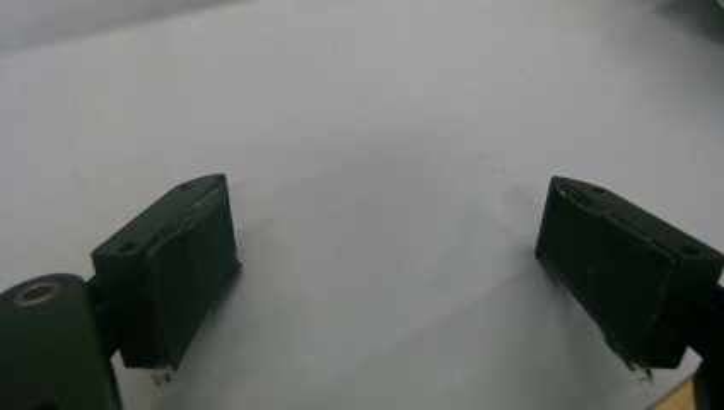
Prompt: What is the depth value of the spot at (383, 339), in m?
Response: 0.092 m

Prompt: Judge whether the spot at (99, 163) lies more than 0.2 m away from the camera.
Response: no

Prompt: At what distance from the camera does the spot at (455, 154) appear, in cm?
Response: 12.5 cm

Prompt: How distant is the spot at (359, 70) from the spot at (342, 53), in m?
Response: 0.013 m

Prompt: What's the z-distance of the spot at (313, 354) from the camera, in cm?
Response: 8.9 cm

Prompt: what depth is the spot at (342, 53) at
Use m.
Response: 0.154 m

